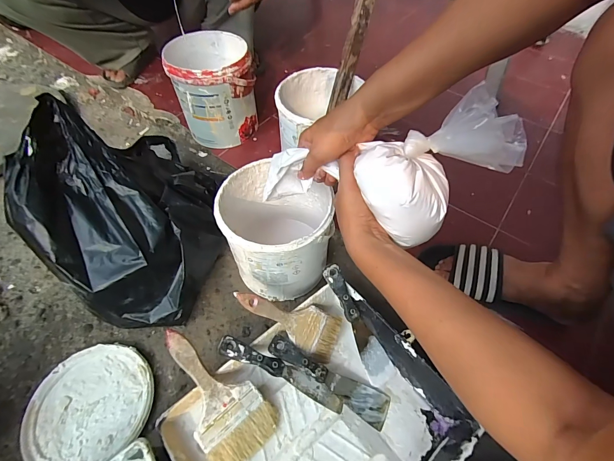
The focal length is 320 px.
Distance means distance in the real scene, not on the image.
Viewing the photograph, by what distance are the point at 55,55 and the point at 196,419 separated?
1.258 meters

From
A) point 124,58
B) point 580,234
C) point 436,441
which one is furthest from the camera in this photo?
point 124,58

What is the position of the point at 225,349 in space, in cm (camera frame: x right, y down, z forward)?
(-11.5, 16.8, 44.7)

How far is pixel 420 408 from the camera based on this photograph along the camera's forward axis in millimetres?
496

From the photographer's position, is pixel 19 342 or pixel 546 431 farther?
pixel 19 342

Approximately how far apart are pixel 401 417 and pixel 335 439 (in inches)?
4.43

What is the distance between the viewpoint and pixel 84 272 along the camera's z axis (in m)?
0.500

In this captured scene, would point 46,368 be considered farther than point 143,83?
No

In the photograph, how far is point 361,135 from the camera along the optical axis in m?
0.395

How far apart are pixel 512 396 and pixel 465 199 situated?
0.548m

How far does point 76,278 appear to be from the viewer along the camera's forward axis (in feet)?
1.615

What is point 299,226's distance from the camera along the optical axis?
2.221ft

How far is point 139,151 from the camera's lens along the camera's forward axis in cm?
69.0

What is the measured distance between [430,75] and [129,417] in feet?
2.036

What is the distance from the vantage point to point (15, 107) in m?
0.910

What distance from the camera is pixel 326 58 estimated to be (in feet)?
3.565

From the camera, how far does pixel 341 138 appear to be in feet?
1.256

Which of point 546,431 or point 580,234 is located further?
point 580,234

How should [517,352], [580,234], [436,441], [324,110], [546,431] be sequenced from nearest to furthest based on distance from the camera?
[546,431] → [517,352] → [580,234] → [436,441] → [324,110]

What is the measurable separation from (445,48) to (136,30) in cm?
97.4

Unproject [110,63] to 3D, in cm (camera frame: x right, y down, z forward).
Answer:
(-57.9, -49.3, 93.4)

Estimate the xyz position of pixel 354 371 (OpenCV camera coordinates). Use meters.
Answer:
(0.079, 0.232, 0.522)

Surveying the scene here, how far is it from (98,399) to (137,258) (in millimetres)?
226
